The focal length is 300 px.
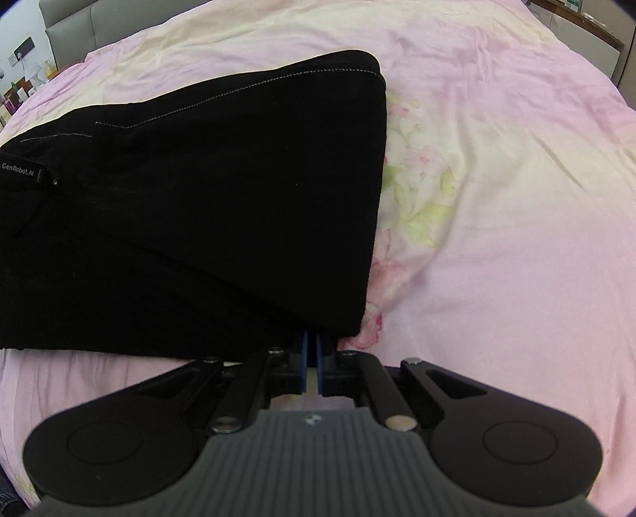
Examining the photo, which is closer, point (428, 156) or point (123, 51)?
point (428, 156)

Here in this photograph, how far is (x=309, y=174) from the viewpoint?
167 mm

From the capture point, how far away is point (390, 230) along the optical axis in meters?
0.179

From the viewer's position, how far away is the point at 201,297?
0.154 metres

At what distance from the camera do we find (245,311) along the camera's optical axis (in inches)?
5.63

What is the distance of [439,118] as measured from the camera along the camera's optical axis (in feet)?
0.741

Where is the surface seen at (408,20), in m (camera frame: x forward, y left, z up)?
(0.345, -0.150, 0.403)

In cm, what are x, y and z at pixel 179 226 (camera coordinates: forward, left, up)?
(18.4, 9.3, 2.7)

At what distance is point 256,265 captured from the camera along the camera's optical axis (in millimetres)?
147

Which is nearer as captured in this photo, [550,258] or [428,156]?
[550,258]

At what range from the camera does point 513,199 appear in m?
0.185

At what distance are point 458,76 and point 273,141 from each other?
0.791 ft

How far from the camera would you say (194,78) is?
0.342m

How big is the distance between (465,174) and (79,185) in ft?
1.188

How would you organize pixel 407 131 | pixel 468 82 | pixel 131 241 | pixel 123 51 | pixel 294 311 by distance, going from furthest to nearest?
pixel 123 51 → pixel 468 82 → pixel 407 131 → pixel 131 241 → pixel 294 311

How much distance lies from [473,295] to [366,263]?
0.066m

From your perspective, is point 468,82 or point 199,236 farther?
point 468,82

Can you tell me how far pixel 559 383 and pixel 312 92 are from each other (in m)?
0.260

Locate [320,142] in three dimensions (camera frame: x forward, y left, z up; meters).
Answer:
(0.179, -0.002, 0.079)

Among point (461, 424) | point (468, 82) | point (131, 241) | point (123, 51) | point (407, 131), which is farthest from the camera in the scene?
point (123, 51)

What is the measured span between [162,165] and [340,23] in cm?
39.5

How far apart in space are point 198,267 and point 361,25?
0.456 m

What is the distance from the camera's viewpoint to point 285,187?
16.3 centimetres
